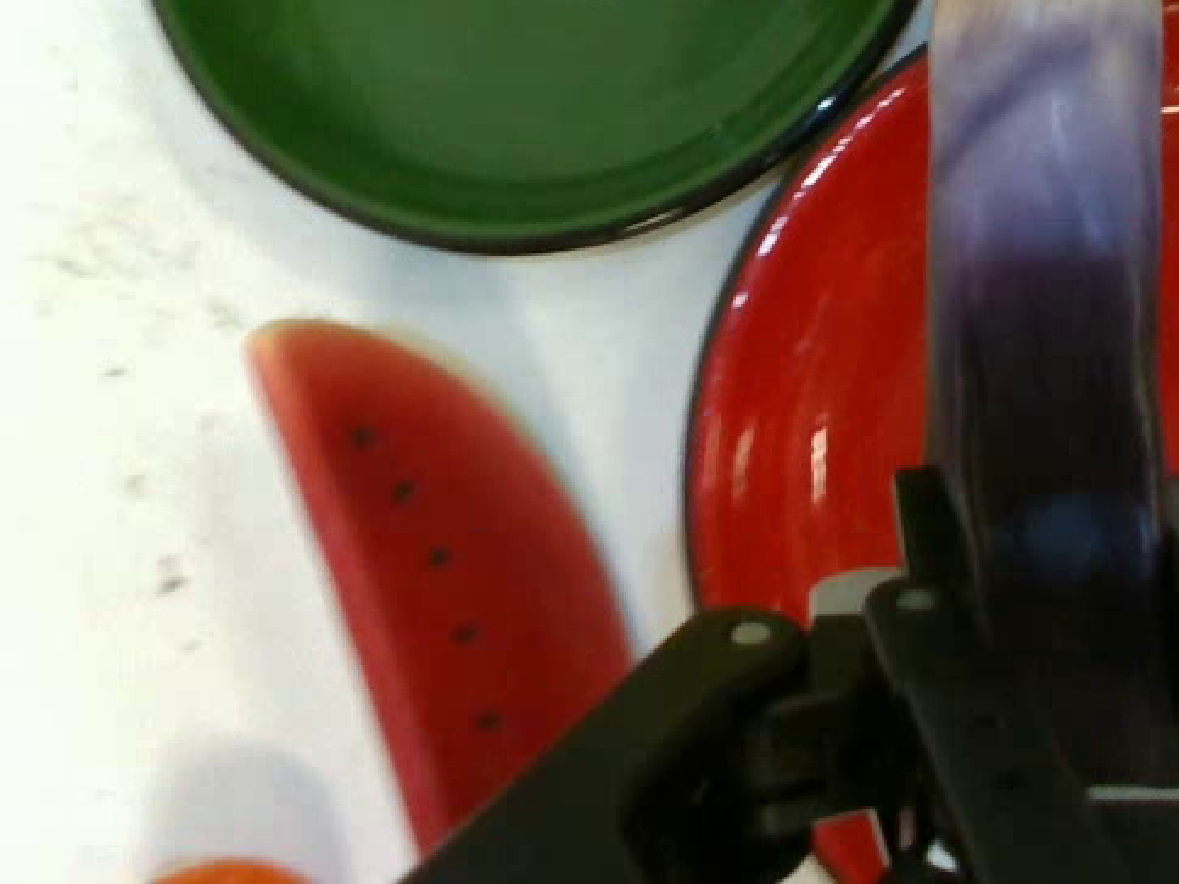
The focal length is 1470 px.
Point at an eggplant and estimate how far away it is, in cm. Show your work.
Position in the image: (1051, 203)
Edges: (930, 278), (1159, 267)
Size in pixels = √((1159 - 930)² + (278 - 267)²) = 229 px
True size ≈ 2.5 cm
Depth = focal length · true size / size in pixels = 1470 · 2.5 / 229 = 16.0 cm
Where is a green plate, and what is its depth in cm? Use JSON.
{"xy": [369, 54], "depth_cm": 40.6}
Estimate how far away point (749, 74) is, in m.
0.38
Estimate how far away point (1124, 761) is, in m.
0.15
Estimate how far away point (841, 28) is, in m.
0.36
